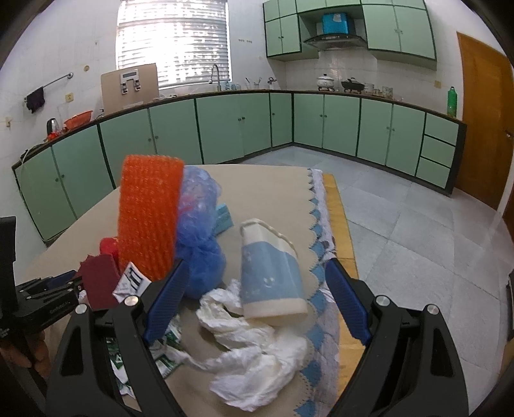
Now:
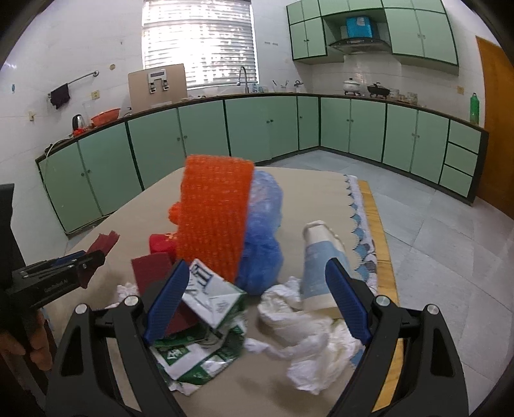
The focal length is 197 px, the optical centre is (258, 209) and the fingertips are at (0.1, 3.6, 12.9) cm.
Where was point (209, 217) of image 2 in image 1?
[141, 219]
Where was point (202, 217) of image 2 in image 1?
[136, 219]
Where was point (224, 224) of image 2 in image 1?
[153, 225]
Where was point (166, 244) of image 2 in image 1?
[113, 247]
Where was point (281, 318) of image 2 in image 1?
[218, 325]
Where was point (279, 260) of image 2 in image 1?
[220, 262]
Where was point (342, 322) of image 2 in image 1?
[286, 332]
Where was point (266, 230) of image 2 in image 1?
[198, 230]
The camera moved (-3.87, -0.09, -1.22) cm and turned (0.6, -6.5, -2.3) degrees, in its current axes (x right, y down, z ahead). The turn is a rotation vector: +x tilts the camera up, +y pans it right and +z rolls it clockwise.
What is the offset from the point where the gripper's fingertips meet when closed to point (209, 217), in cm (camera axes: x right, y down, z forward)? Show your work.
Match in image 1: (141, 219)
Lens distortion: too large to triangulate
Estimated depth ≈ 16.2 cm
Right of the camera = (x − centre x) × depth ÷ focal length = (209 − 258) × 16.2 ÷ 197 = -4.0 cm
Down from the camera = (y − centre y) × depth ÷ focal length = (217 − 209) × 16.2 ÷ 197 = 0.7 cm
Offset = (right, down, depth) − fingertips = (-4.0, 0.7, 16.2) − (0.1, 3.6, 12.9) = (-4.1, -2.9, 3.3) cm
Between the fingers? no
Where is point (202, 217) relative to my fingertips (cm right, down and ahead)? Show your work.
Match in image 1: (136, 219)
Lens distortion: too large to triangulate
Estimated depth ≈ 16.5 cm
Right of the camera = (x − centre x) × depth ÷ focal length = (202 − 258) × 16.5 ÷ 197 = -4.7 cm
Down from the camera = (y − centre y) × depth ÷ focal length = (217 − 209) × 16.5 ÷ 197 = 0.7 cm
Offset = (right, down, depth) − fingertips = (-4.7, 0.7, 16.5) − (0.1, 3.6, 12.9) = (-4.8, -2.9, 3.6) cm
Between the fingers? no
